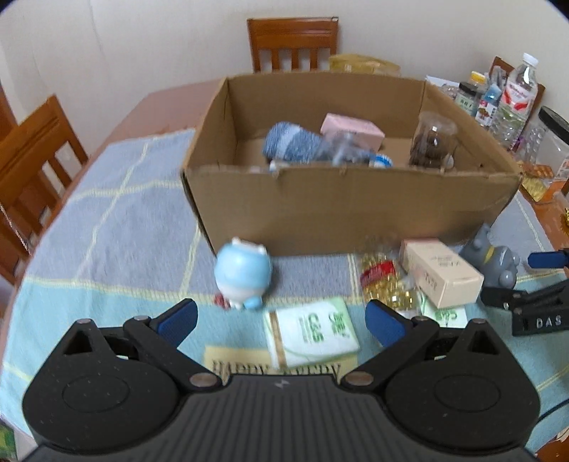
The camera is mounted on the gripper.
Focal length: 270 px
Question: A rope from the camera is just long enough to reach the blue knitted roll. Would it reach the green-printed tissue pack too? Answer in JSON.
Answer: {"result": "yes"}

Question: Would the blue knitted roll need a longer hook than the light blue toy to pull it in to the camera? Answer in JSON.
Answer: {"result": "yes"}

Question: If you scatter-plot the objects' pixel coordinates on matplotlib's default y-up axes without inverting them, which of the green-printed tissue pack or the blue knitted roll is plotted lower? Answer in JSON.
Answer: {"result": "the blue knitted roll"}

